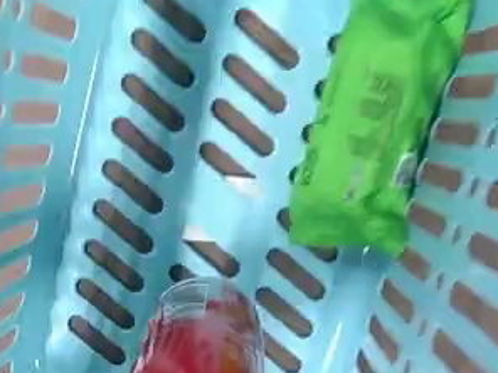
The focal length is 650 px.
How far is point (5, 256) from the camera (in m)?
0.29
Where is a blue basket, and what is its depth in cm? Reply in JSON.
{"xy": [34, 89], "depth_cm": 27.2}
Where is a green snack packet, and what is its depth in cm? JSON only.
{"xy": [404, 36], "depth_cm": 26.8}
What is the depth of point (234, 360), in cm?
19.2
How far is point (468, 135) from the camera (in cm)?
25.8
